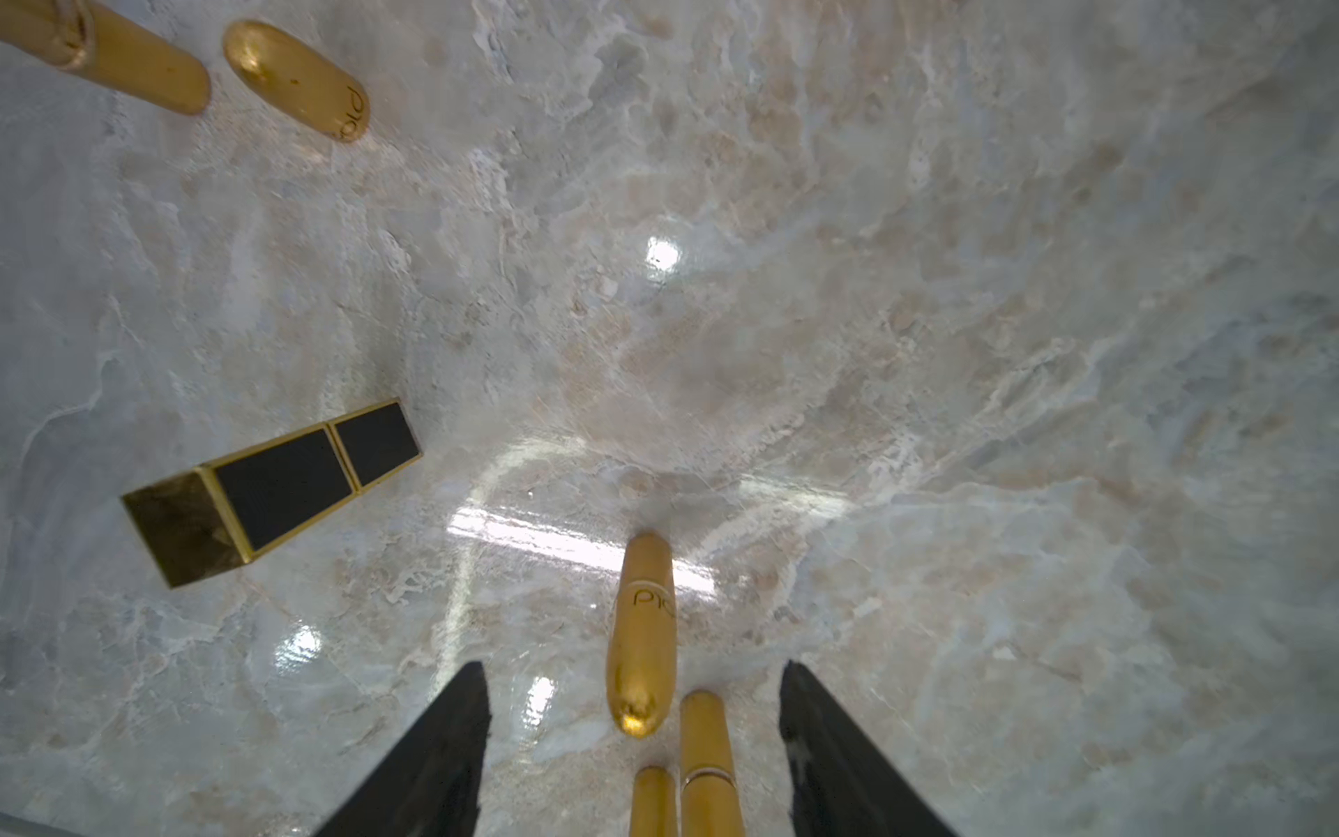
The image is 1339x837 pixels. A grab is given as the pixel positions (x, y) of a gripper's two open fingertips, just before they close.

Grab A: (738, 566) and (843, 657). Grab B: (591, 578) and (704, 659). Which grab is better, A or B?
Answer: B

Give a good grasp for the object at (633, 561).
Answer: [[578, 617], [711, 631]]

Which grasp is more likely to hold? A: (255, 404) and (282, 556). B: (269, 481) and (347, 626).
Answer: A

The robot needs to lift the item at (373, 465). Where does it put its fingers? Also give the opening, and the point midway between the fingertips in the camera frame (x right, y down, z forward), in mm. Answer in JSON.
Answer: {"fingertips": [[305, 405], [321, 557]], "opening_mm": 42, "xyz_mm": [-92, 17, 132]}

